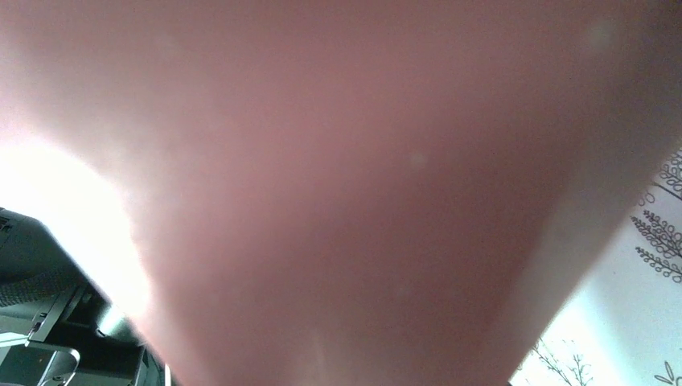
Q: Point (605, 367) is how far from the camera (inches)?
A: It's 4.0 inches away.
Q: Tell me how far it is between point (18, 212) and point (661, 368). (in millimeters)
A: Best guess: 301 millimeters.
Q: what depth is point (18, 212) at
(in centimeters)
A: I'd say 20.5 centimeters.
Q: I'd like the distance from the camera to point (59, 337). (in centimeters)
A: I'd estimate 22.2 centimeters.
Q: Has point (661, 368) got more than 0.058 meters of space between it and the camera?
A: Yep
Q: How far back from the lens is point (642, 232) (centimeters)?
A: 8.7 centimeters, roughly.
